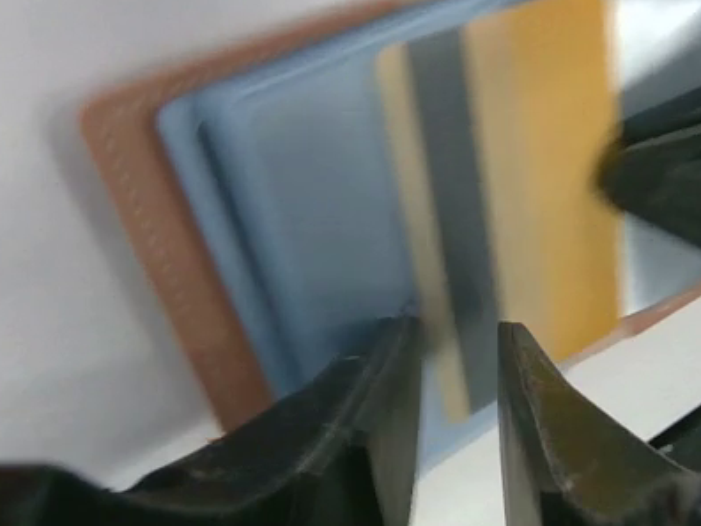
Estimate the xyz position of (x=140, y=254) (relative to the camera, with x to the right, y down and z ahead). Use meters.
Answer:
(-0.035, -0.002, 0.137)

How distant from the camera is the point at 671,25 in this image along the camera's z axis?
0.156 m

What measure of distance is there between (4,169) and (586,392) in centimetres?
15.1

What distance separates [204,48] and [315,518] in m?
0.086

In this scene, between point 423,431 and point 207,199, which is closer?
point 207,199

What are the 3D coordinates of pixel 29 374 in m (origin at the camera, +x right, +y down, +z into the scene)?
(-0.053, 0.019, 0.140)

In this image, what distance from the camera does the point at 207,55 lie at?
12.8 cm

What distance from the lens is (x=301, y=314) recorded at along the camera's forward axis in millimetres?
144

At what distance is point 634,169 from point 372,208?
0.056m

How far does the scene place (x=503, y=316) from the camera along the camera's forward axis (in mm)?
163

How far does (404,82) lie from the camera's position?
0.435 feet

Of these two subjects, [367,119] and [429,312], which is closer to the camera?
[367,119]

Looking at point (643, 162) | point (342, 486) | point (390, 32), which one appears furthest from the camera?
point (643, 162)

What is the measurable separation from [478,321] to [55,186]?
0.083 meters

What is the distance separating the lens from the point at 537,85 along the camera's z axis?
144mm

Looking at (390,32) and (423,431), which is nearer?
(390,32)

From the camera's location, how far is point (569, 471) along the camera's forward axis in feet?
0.240

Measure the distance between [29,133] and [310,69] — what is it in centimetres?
4.3

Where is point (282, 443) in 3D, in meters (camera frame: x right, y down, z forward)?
(-0.007, 0.020, 0.087)

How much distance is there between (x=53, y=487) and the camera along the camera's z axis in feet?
0.117

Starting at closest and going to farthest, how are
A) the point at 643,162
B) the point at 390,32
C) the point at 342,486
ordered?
1. the point at 342,486
2. the point at 390,32
3. the point at 643,162

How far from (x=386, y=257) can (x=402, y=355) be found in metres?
0.027

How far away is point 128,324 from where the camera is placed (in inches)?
5.62
